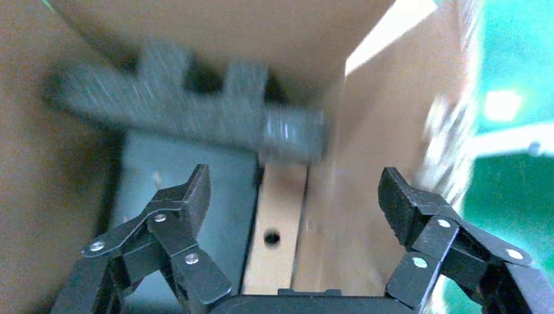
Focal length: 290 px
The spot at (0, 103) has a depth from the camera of 209 millimetres.
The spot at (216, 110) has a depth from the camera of 269 millimetres.
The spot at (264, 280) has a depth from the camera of 355 millimetres.
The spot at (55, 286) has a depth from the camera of 307 millimetres.
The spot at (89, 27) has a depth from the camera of 258 millimetres.
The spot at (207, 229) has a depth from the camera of 364 millimetres.
